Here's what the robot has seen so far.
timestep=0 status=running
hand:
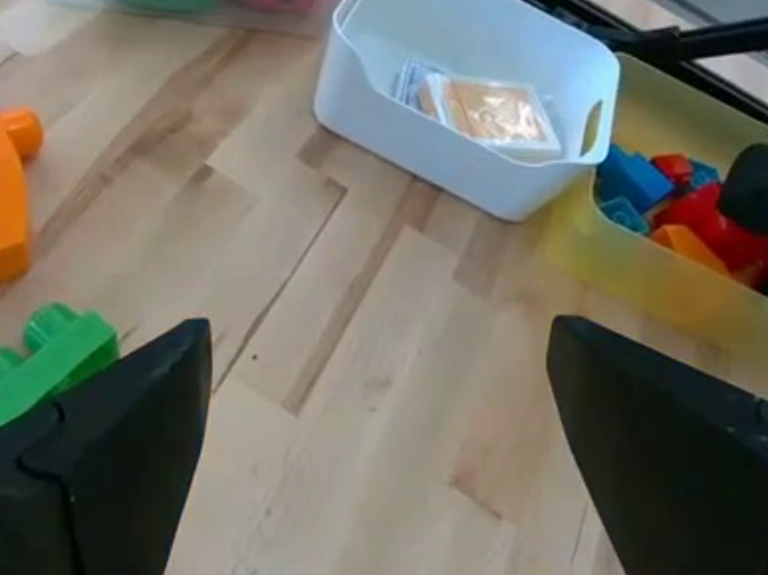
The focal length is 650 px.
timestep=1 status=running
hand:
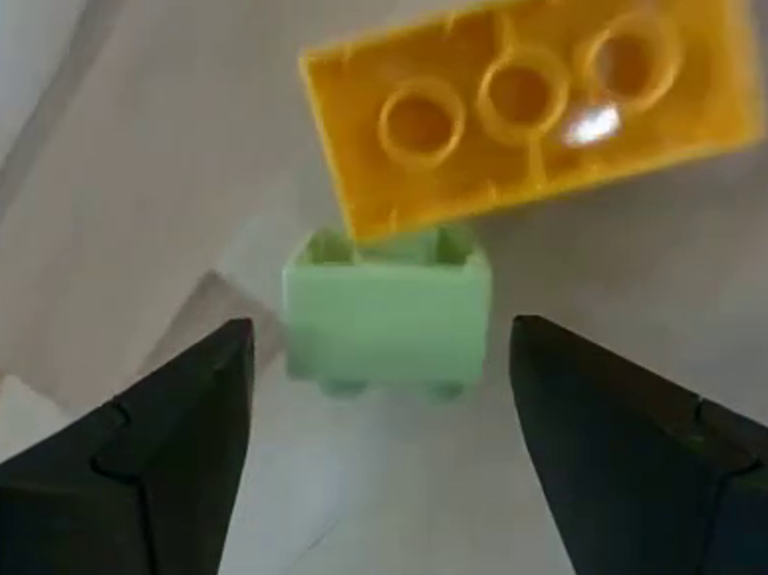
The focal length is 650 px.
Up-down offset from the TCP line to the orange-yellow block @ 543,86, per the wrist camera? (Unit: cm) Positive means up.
+4.2
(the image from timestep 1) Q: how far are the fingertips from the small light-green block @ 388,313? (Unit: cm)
1.2
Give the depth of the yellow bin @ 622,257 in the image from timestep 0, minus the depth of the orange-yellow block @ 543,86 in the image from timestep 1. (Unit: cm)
31.9
